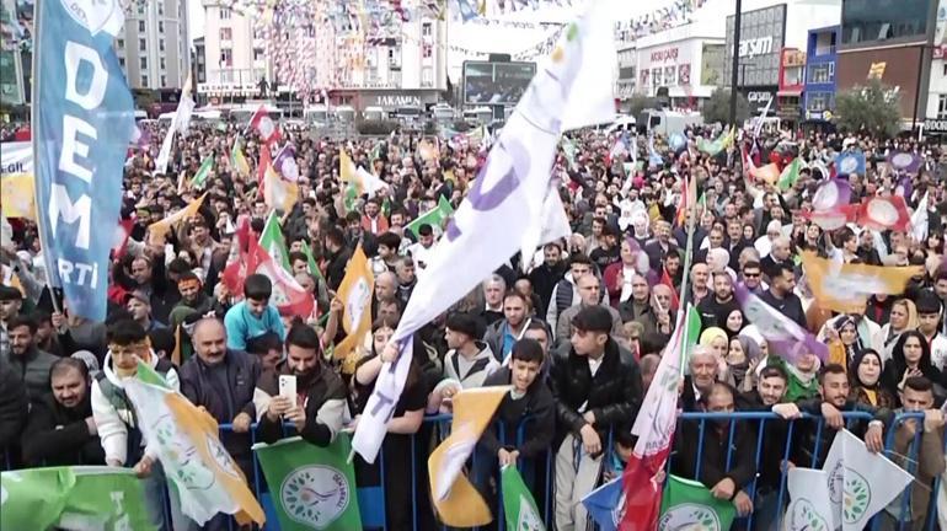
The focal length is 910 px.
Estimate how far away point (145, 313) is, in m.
6.07
